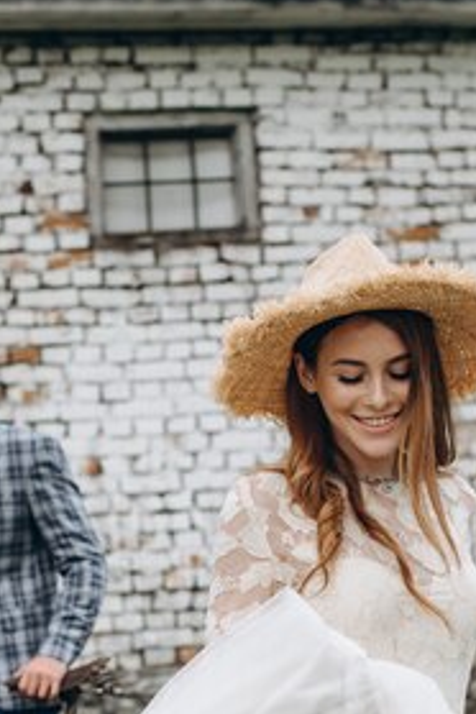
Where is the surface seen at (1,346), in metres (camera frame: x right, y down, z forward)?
(-1.18, -0.05, 9.23)

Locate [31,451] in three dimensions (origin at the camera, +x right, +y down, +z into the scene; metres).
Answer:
(-0.56, 0.26, 5.03)

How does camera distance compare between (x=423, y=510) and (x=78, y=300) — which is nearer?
(x=423, y=510)

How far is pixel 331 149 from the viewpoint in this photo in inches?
379

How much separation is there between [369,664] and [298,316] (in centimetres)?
77

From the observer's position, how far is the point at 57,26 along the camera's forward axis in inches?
364

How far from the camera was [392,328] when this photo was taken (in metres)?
3.31

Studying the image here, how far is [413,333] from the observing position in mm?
3319

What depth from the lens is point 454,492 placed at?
10.9 ft

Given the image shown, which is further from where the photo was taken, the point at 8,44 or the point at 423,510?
the point at 8,44

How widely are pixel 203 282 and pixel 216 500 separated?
1.11 m

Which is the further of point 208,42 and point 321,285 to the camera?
point 208,42

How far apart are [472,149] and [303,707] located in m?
7.34

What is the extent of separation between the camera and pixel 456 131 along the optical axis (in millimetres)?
9716

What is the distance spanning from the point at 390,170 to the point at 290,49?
80 centimetres

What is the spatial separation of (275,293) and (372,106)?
1106mm

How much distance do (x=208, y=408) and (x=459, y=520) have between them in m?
6.09

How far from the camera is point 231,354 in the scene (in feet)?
11.2

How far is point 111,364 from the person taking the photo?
930cm

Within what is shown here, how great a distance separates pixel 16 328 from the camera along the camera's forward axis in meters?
9.26

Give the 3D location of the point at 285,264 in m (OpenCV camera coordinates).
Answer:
(0.24, -0.47, 9.53)
